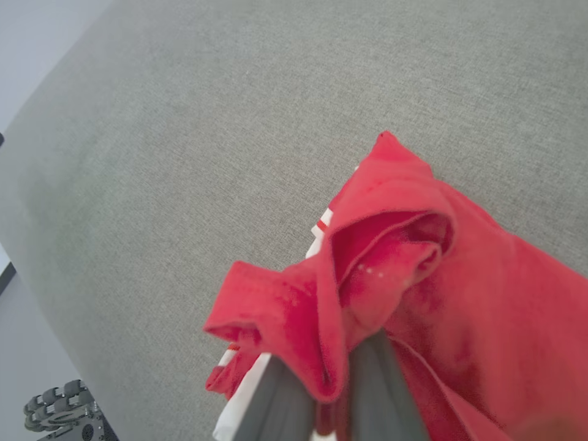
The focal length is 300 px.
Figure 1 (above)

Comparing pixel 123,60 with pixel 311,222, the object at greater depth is pixel 123,60.
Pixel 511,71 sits 184mm from the camera.
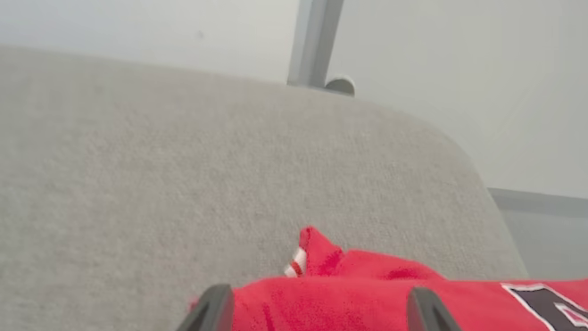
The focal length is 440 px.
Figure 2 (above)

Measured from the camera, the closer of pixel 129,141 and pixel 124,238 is pixel 124,238.
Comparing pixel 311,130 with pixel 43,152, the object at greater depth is pixel 311,130.
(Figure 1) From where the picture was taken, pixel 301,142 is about 225mm away.
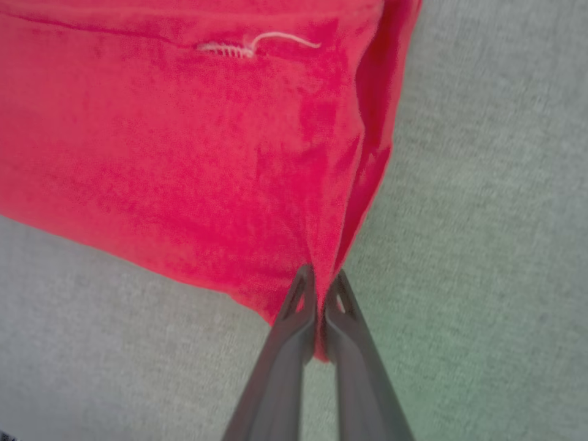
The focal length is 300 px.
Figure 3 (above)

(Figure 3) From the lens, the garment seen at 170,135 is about 120mm away.
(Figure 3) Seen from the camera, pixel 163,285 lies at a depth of 132mm.
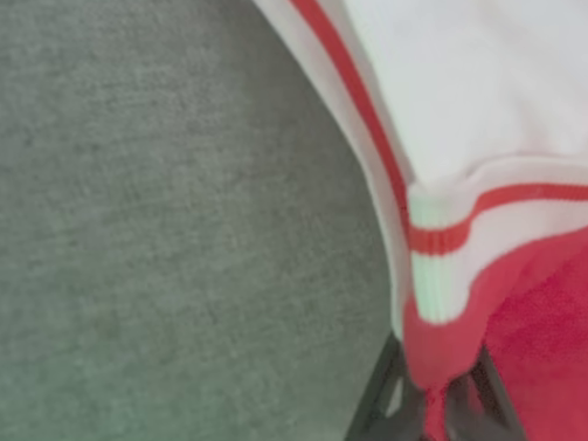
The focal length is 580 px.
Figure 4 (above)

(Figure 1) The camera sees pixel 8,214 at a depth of 373mm.
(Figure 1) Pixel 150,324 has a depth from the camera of 235mm.
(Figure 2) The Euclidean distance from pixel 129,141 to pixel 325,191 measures 128mm.
